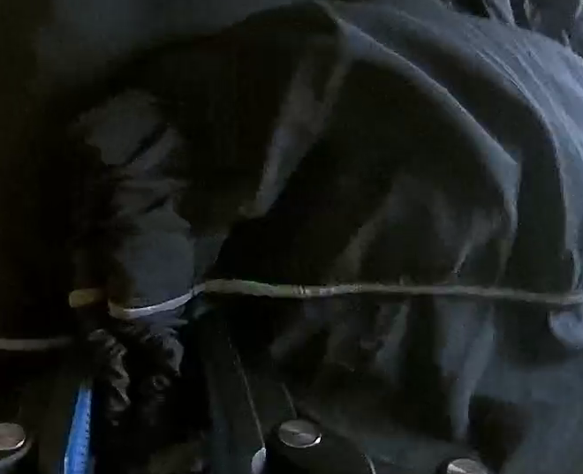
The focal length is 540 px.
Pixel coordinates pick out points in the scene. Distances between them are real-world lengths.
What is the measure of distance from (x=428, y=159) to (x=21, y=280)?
101 mm

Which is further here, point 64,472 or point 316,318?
point 316,318

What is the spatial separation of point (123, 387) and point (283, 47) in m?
0.080

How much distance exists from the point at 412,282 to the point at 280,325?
0.038 m

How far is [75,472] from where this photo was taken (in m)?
0.071

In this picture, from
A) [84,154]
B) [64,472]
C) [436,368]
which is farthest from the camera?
[436,368]

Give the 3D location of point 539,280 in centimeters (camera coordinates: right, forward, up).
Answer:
(8.3, 16.7, -1.5)

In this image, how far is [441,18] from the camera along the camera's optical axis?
6.17 inches

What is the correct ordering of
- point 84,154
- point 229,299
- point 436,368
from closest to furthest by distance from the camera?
point 84,154
point 229,299
point 436,368

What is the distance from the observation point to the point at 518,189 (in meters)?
0.156

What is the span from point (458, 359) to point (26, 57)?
0.467 ft

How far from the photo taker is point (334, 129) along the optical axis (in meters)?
0.125

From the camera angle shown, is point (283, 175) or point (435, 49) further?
point (435, 49)

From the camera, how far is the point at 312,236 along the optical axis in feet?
0.429

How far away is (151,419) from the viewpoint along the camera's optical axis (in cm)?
10.5

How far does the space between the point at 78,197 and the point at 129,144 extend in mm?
16

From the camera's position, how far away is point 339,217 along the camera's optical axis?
0.131m

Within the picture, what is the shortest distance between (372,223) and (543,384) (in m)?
0.101

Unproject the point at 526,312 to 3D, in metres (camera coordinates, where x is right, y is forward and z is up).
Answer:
(0.080, 0.170, -0.026)

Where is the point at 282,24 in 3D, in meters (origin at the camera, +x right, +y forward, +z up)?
(-0.001, 0.120, 0.049)

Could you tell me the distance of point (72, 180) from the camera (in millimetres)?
108

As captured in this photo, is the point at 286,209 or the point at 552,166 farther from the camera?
the point at 552,166

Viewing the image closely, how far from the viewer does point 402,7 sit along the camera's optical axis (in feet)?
0.494
